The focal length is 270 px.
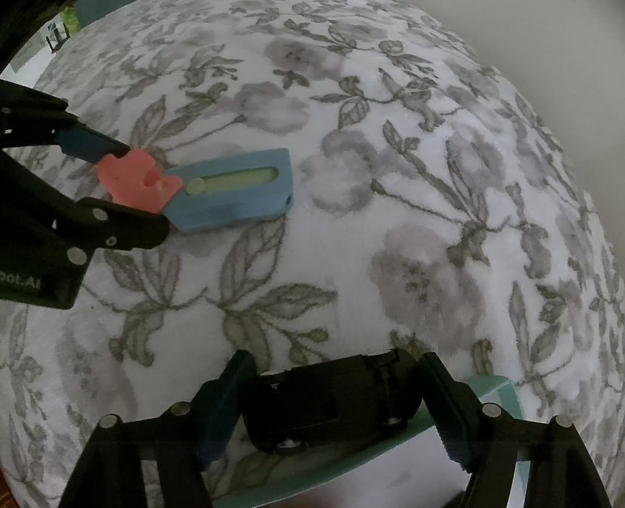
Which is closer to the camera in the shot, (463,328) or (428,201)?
(463,328)

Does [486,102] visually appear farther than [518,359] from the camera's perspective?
Yes

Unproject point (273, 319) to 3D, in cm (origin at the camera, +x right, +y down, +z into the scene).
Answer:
(-1.8, 3.0, 12.4)

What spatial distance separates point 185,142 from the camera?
154mm

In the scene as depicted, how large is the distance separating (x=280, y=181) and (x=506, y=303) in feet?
0.483

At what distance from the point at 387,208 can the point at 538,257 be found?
12.2 centimetres

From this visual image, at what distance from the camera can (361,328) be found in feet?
0.411

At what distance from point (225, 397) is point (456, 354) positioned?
0.379 feet

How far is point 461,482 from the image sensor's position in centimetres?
9.4

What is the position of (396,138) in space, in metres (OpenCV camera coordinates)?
(0.055, -0.080, 0.167)

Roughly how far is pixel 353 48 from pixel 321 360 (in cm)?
26.9

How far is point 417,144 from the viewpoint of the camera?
167 mm

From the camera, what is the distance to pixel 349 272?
0.440 ft

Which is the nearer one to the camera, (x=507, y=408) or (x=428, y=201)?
(x=507, y=408)

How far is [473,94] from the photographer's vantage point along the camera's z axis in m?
0.208

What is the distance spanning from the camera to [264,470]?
0.098 meters

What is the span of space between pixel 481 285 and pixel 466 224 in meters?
0.039

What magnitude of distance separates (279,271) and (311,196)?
0.148ft

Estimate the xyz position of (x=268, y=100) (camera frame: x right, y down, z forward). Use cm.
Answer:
(-3.3, -11.0, 17.2)

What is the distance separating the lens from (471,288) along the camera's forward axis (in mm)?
135

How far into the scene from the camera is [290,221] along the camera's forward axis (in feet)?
0.461

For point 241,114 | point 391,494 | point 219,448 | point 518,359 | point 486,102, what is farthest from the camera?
point 486,102

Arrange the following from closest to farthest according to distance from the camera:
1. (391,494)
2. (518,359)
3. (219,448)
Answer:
(219,448) → (391,494) → (518,359)
